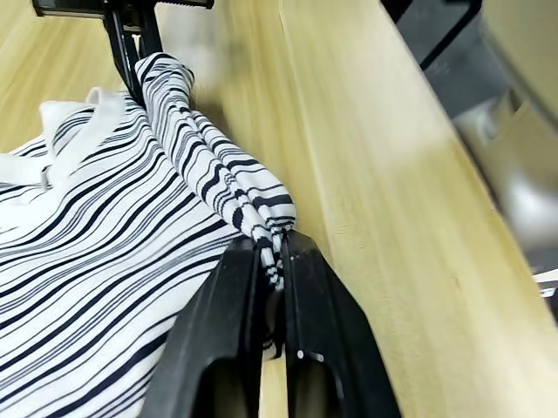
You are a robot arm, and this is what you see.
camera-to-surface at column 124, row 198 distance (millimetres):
152
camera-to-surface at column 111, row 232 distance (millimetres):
142
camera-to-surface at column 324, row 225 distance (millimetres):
155
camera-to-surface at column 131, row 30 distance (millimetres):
187
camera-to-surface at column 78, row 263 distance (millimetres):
134
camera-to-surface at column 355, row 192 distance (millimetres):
166
